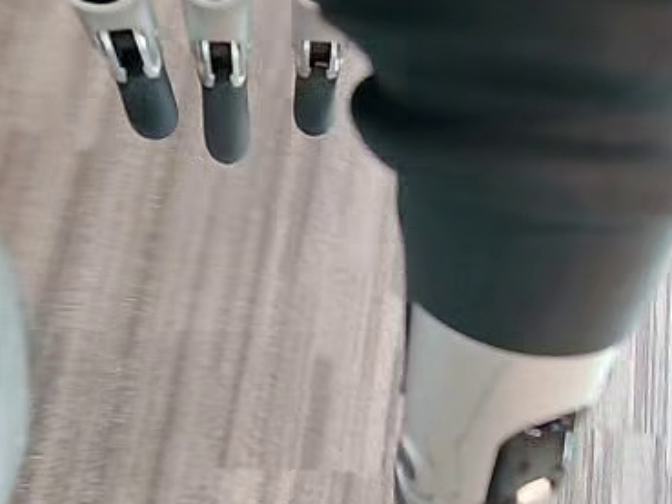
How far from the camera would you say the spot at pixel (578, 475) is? 39.1 inches
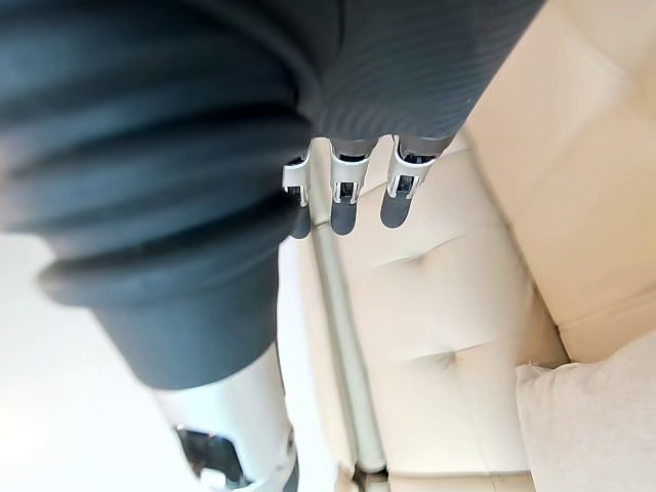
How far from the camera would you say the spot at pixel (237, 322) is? 2.7 inches
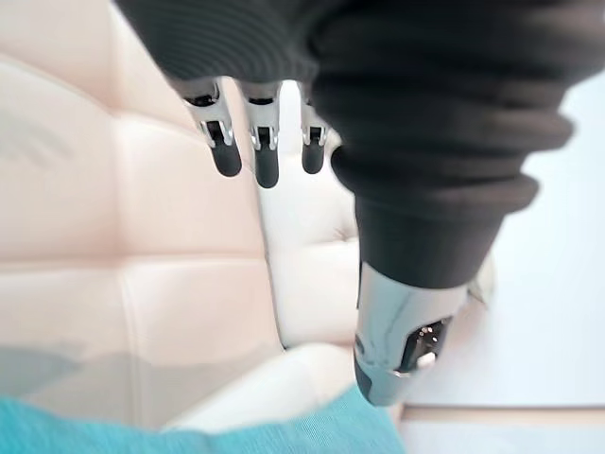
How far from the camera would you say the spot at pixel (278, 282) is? 23.4 inches
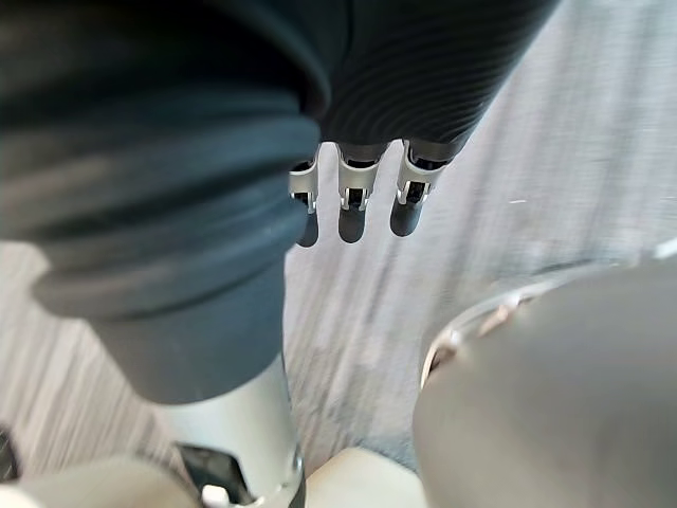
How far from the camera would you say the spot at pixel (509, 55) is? 2.7 inches
